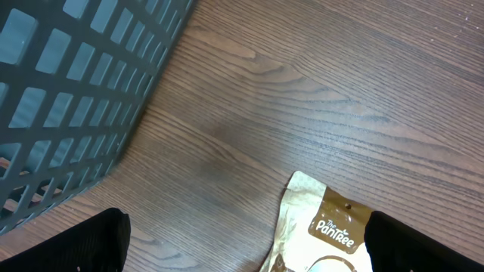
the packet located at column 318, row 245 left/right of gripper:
right
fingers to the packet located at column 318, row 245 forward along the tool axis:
13.3 centimetres
